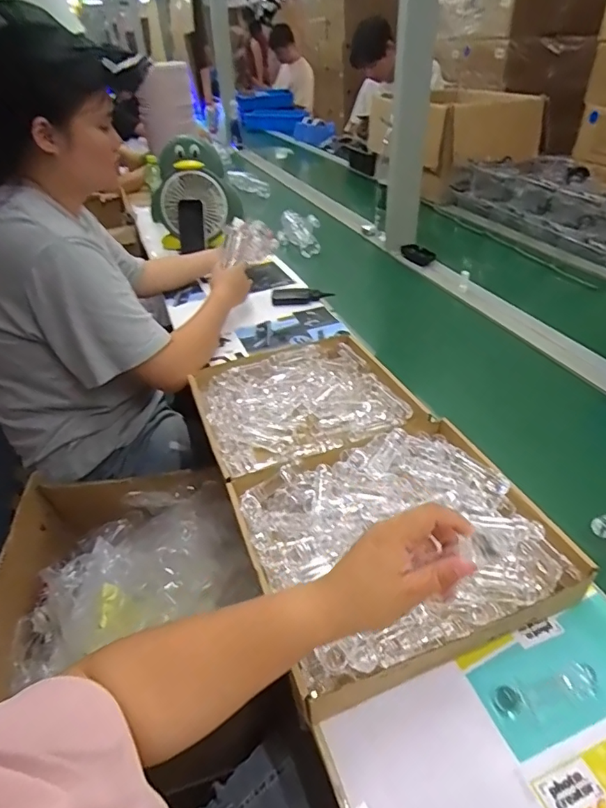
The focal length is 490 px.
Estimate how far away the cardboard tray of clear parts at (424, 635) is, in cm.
55.6
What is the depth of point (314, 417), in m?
0.738
